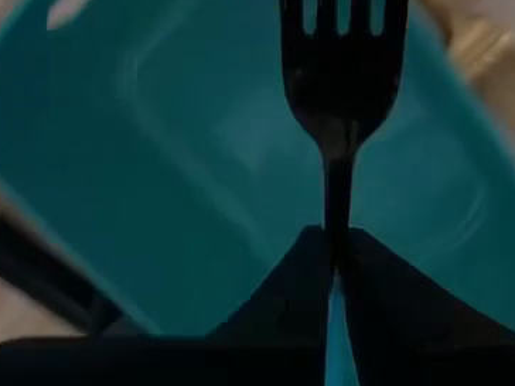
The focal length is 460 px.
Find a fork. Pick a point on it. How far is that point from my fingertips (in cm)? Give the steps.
Where the fingertips would meet: pixel (341, 254), depth ≈ 11.0 cm
Fork: pixel (341, 65), depth ≈ 9.6 cm
Forward = object depth - fingertip depth = 9.6 - 11.0 = -1.4 cm
Right of the fingertips ≈ -0.1 cm
Down from the fingertips ≈ -4.2 cm
Total distance = √(forward² + right² + down²) = √((-1.4)² + (-0.1)² + (-4.2)²) = 4.4 cm
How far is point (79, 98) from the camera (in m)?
0.20
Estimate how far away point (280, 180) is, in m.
0.23
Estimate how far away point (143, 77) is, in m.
0.21
